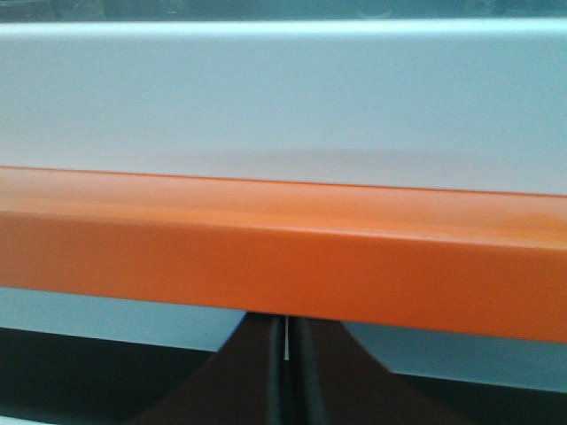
Which has the larger depth value, the surface at [141, 124] or the surface at [547, 54]?
Answer:
The surface at [141, 124].
From this vantage point, how far off is the surface at [306, 40]?
Answer:
Approx. 91mm.
Of the surface at [47, 112] and the surface at [443, 225], is the latter farther from the camera?
Answer:
No.
